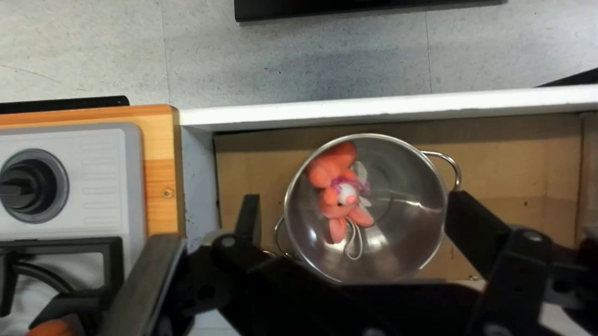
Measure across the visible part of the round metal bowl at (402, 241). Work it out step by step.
Real span: about 12.3 cm
Edges: (289, 185), (442, 235)
Span in pixels = sqrt((442 - 289)^2 + (235 - 185)^2) = 161 px
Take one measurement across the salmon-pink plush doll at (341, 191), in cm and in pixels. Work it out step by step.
Real span: about 4.2 cm
Edges: (318, 201), (363, 183)
Span in pixels = sqrt((363 - 318)^2 + (201 - 183)^2) = 48 px
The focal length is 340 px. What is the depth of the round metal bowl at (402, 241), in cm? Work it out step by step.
Distance = focal length * real span / span in pixels = 340 * 12.3 / 161 = 26.0 cm
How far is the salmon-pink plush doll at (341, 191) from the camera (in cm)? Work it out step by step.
Distance = focal length * real span / span in pixels = 340 * 4.2 / 48 = 29.8 cm
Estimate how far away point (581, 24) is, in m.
0.740
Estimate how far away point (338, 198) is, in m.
0.279
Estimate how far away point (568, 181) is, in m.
0.296
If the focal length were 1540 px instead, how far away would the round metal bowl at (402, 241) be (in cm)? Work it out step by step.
Distance = focal length * real span / span in pixels = 1540 * 12.3 / 161 = 117.7 cm
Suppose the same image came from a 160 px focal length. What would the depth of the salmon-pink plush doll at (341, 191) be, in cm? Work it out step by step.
Distance = focal length * real span / span in pixels = 160 * 4.2 / 48 = 14.0 cm
